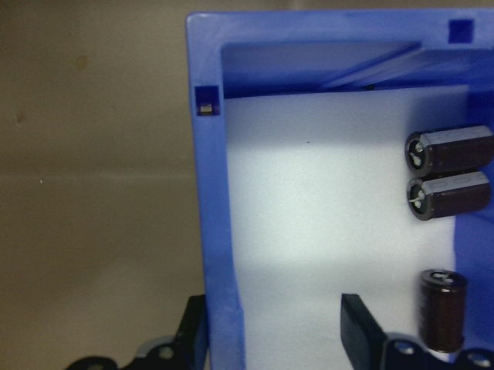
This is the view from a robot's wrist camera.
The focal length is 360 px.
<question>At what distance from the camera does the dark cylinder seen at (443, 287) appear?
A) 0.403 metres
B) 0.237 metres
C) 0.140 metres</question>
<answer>B</answer>
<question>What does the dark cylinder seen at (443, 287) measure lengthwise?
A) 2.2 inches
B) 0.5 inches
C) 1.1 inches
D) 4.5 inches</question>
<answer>A</answer>
